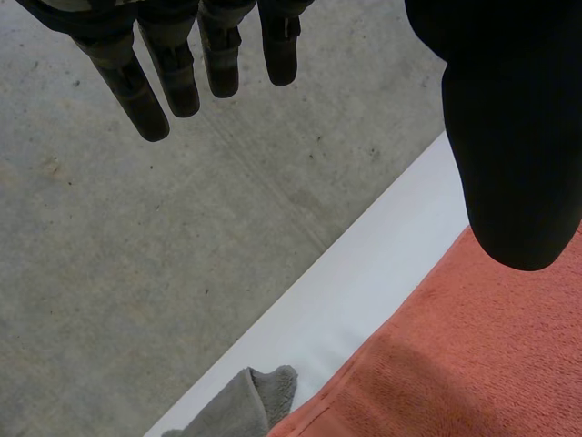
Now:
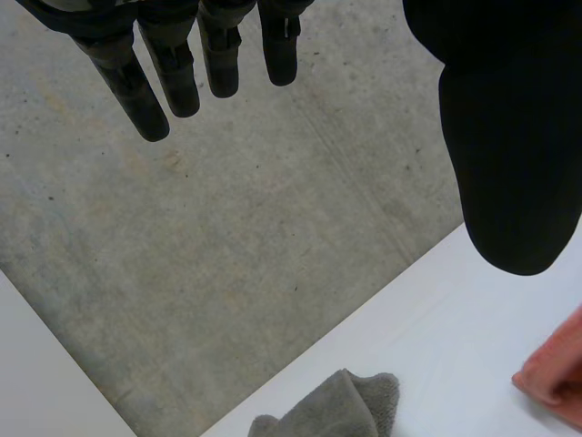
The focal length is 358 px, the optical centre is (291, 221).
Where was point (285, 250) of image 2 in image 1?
[190, 253]
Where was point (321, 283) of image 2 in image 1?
[233, 282]
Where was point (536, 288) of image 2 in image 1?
[421, 260]
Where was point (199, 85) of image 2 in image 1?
[74, 83]
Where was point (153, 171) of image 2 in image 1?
[28, 181]
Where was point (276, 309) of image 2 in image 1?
[188, 316]
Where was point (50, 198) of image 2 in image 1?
out of view
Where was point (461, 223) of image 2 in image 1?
[369, 206]
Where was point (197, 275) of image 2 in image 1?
[94, 290]
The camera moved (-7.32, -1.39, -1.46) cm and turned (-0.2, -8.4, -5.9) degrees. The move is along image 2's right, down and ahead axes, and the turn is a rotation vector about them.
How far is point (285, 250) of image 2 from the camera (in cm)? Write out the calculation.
Match in image 1: (190, 253)
Lens distortion: small
With the camera's turn undone = (190, 253) rotated by (0.2, 8.4, 5.9) degrees = (242, 243)
Shift in x = 242 - 285 = -43 px
Pixels from centre = 242 - 291 = -49 px
Depth = (focal length · move right - pixels from centre · move ahead) / shift = (358 · (-7.32) - (-49) · (-1.46)) / (-43) = (-2620.56 - 71.54) / (-43) = -2692.1 / (-43) = 62.6 cm
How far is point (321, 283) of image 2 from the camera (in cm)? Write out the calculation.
Match in image 1: (233, 282)
Lens distortion: small
With the camera's turn undone = (233, 282) rotated by (0.2, 8.4, 5.9) degrees = (280, 276)
Shift in x = 280 - 321 = -41 px
Pixels from centre = 280 - 291 = -11 px
Depth = (focal length · move right - pixels from centre · move ahead) / shift = (358 · (-7.32) - (-11) · (-1.46)) / (-41) = (-2620.56 - 16.06) / (-41) = -2636.62 / (-41) = 64.3 cm
